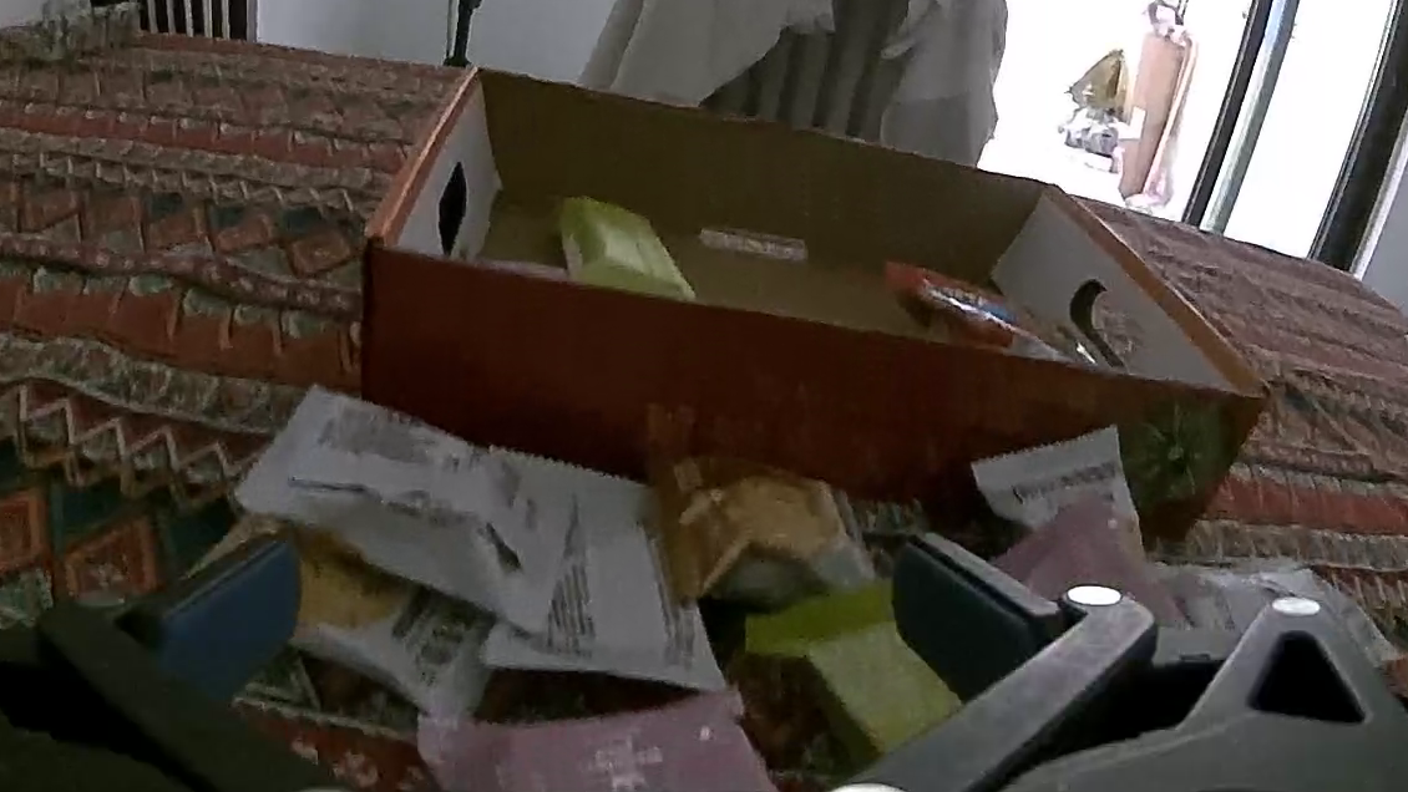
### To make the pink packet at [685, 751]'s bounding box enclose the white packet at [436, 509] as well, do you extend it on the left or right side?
Left

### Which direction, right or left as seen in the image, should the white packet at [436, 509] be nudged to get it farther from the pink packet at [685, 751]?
Left

